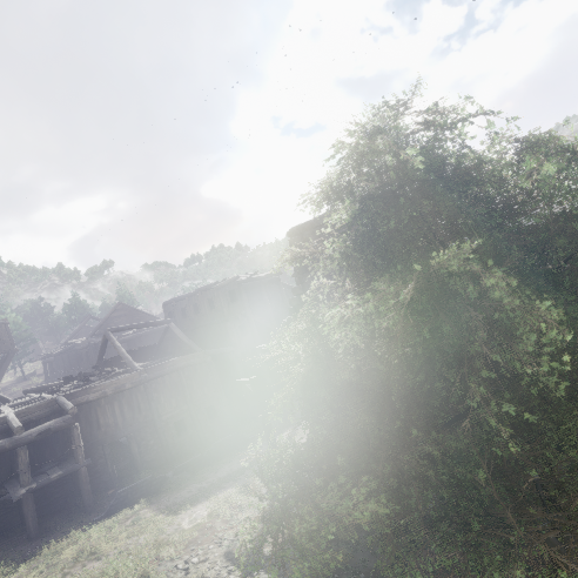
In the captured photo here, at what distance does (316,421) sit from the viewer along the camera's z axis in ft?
56.7

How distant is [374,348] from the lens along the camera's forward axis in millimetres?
7147

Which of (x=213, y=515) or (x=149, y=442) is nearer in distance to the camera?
(x=213, y=515)

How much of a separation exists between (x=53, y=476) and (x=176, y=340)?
1301cm

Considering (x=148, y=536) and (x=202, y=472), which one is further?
(x=202, y=472)

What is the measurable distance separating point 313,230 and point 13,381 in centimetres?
5277

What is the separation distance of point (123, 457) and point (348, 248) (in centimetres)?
2402

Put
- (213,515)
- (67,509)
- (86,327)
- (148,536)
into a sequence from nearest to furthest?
(148,536), (213,515), (67,509), (86,327)

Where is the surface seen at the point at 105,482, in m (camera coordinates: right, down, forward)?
(-10.16, 10.66, 20.43)

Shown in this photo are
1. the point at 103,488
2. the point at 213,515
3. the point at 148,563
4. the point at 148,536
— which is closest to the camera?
the point at 148,563

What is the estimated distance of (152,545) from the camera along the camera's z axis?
45.4 feet

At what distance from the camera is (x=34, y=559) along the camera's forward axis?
14.3 metres

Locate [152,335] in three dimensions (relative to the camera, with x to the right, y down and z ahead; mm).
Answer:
(-16050, 5470, 43118)

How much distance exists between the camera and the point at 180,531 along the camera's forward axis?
47.7 ft

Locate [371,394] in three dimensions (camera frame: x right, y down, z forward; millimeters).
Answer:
(1635, 2112, 7714)

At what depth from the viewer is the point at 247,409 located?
28455 millimetres

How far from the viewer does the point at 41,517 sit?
17.9 metres

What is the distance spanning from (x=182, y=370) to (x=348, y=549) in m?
16.0

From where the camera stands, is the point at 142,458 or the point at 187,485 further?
the point at 142,458

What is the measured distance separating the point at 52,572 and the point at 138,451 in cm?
868

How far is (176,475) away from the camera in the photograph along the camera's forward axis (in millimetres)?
19709

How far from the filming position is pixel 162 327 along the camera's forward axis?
1652 inches

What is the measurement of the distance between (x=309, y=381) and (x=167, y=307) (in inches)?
1185
